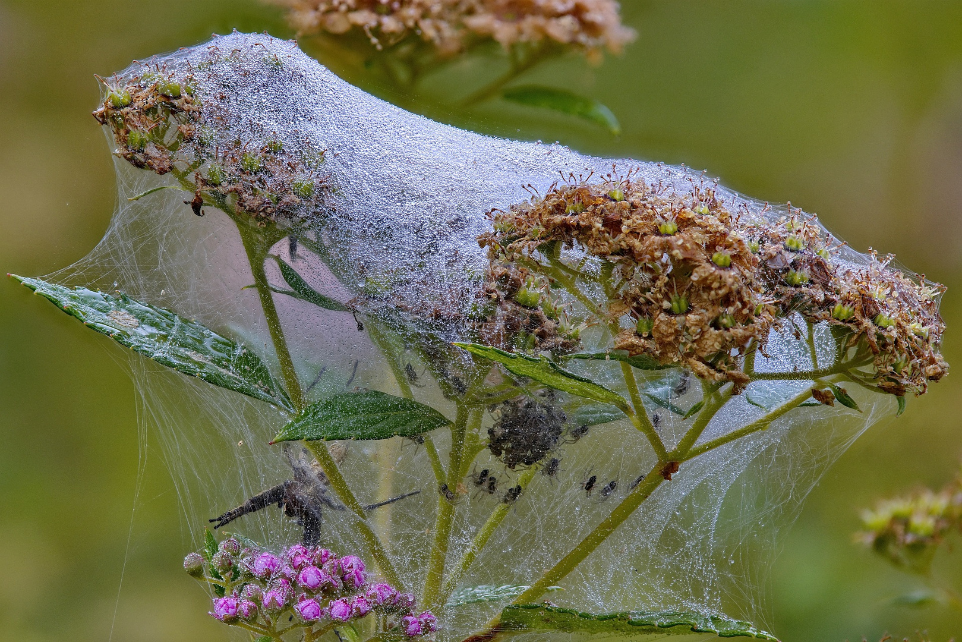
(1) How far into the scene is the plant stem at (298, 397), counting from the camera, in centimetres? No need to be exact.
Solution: Approx. 14 centimetres.
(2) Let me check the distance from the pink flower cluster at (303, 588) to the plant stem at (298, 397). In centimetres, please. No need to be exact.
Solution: Approx. 3 centimetres.
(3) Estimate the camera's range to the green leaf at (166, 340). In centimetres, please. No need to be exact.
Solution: Approx. 14 centimetres.
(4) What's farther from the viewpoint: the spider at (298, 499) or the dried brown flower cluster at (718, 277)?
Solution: The spider.
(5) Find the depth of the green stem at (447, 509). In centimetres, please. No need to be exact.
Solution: Approx. 14 centimetres.
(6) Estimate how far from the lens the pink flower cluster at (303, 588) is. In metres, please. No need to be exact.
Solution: Approx. 0.13 metres.
